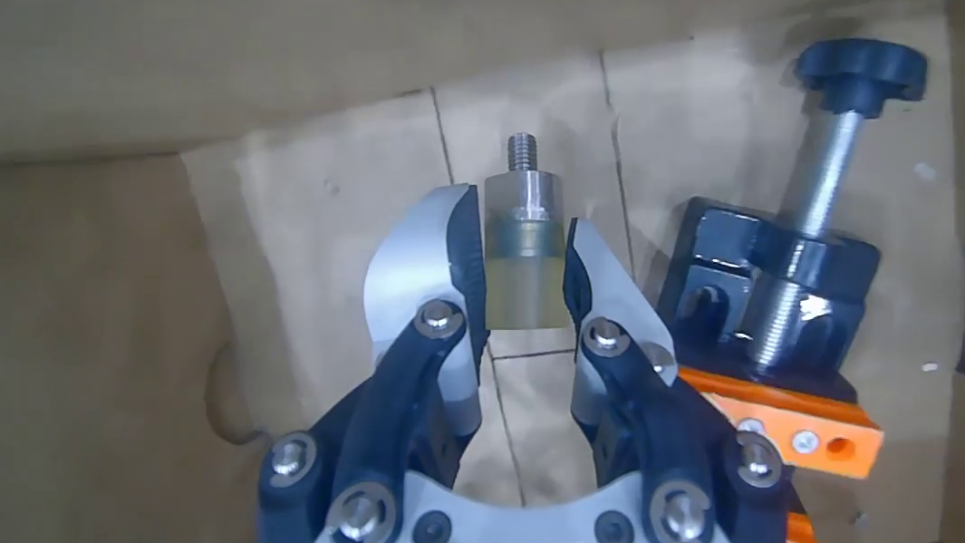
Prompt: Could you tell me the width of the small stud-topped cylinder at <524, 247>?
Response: 2.3 cm

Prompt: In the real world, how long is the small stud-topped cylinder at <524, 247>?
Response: 5.6 cm

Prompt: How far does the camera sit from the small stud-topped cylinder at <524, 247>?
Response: 12.0 cm

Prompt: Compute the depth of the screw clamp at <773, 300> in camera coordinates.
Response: 13.1 cm

